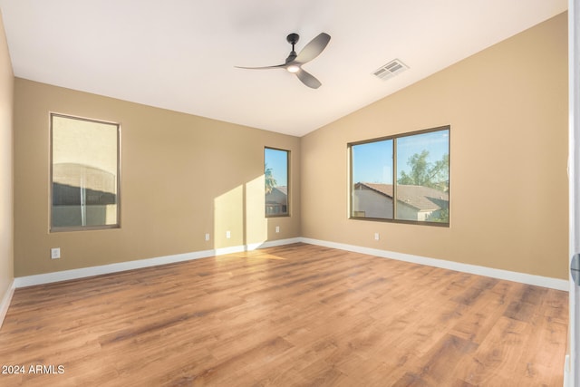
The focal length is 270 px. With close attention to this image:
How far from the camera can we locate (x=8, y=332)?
222 centimetres

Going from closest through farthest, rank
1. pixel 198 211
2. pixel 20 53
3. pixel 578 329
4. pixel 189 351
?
1. pixel 578 329
2. pixel 189 351
3. pixel 20 53
4. pixel 198 211

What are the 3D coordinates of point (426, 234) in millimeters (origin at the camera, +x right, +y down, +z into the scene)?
(2194, 656, 4344)

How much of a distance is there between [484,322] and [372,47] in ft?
10.7

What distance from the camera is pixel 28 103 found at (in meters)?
3.34

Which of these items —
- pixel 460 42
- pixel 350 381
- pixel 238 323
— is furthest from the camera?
pixel 460 42

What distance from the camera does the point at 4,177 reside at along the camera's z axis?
8.68 feet

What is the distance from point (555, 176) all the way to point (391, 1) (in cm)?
283

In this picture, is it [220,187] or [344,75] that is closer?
[344,75]

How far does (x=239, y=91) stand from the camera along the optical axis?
418cm

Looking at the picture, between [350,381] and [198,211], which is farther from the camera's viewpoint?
[198,211]

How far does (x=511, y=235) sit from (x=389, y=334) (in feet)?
8.62

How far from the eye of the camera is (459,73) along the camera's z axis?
4.04 meters

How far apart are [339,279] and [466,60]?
368cm

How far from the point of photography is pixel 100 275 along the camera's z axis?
3758 mm

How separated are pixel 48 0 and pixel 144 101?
1.87 metres

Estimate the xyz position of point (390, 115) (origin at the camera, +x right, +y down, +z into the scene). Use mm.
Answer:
(1789, -1392, 4824)

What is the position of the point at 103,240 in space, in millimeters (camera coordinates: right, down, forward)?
(-2645, 669, 3836)

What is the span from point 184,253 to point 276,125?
3070 mm

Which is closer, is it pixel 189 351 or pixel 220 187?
pixel 189 351

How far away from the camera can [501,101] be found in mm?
3664

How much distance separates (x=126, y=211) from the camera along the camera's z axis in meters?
4.04

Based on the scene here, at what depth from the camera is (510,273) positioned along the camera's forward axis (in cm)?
355
